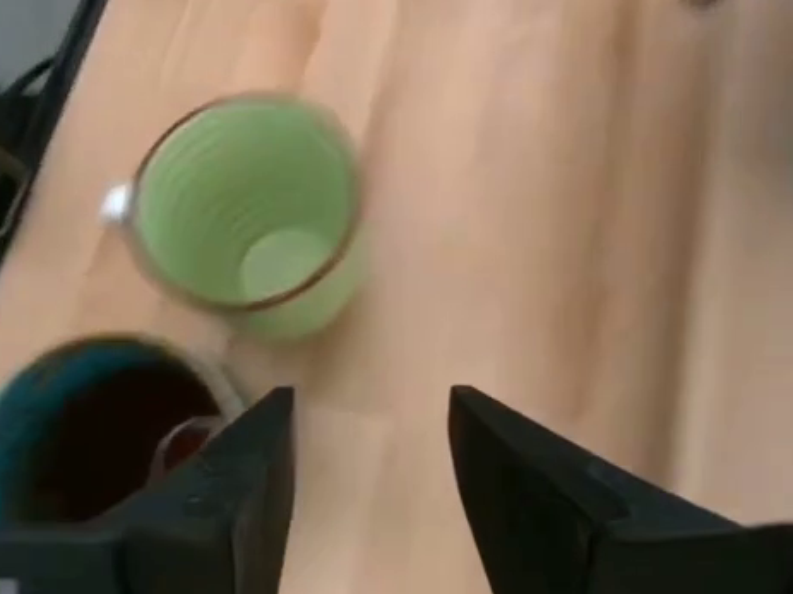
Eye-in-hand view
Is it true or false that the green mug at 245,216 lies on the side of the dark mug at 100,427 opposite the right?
False.
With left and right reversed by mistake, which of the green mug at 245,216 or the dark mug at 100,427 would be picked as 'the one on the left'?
The green mug.
